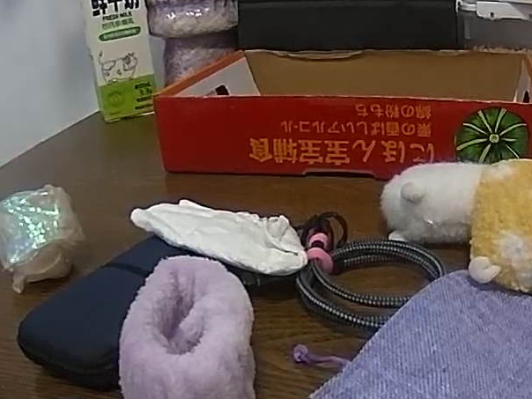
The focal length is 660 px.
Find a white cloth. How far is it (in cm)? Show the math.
Position in the image: (221, 237)
Opposite edges: (131, 221), (305, 251)
Apparent span = √((305 − 131)² + (251 − 221)²) = 177 px
True span ≈ 10.5 cm
Depth = focal length × true span / apparent span = 660 × 10.5 / 177 = 39.2 cm
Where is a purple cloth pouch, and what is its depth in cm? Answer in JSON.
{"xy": [463, 378], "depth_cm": 28.0}
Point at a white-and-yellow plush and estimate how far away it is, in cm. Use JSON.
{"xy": [485, 215], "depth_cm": 35.1}
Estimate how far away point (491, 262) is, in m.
0.34
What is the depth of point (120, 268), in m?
0.35
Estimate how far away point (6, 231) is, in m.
0.38
